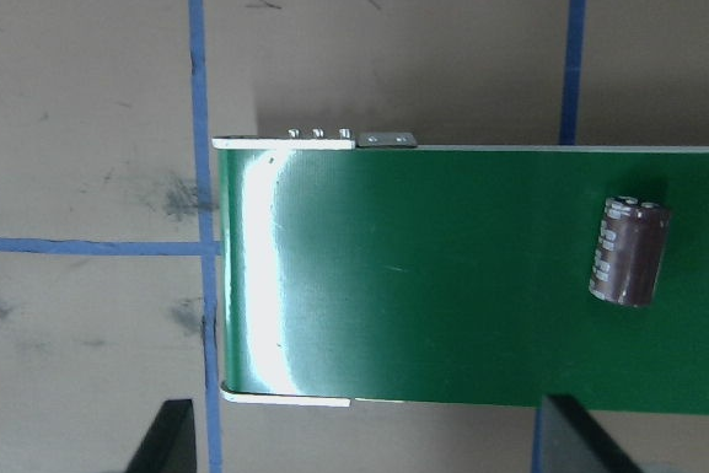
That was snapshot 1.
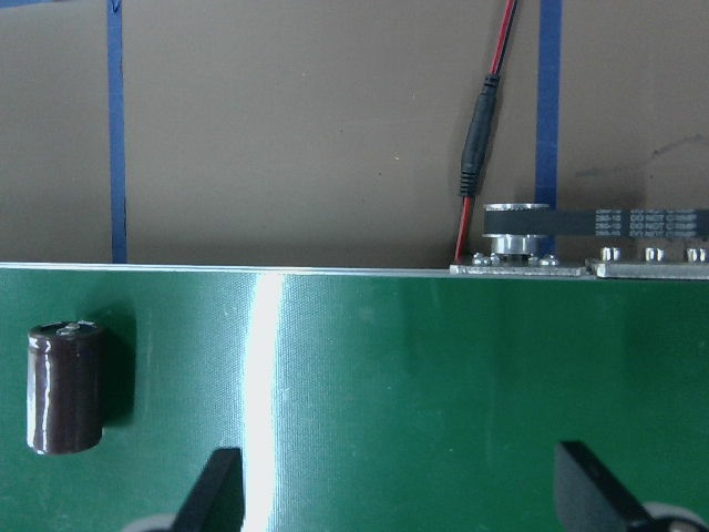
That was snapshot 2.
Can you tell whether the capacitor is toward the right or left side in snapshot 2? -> Left.
